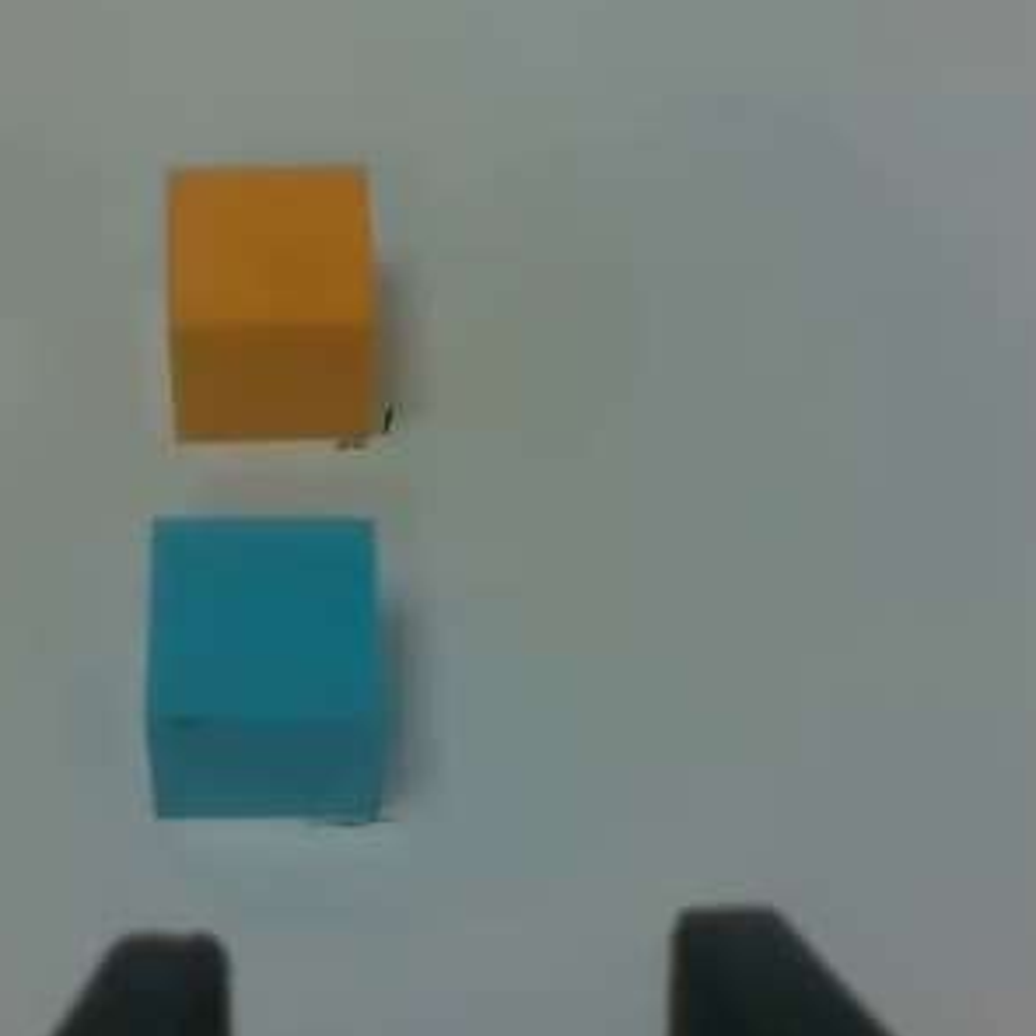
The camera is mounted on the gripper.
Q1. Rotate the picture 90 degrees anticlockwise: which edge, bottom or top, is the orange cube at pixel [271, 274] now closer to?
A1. Bottom

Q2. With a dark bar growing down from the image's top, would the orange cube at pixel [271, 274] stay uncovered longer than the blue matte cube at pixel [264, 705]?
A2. No

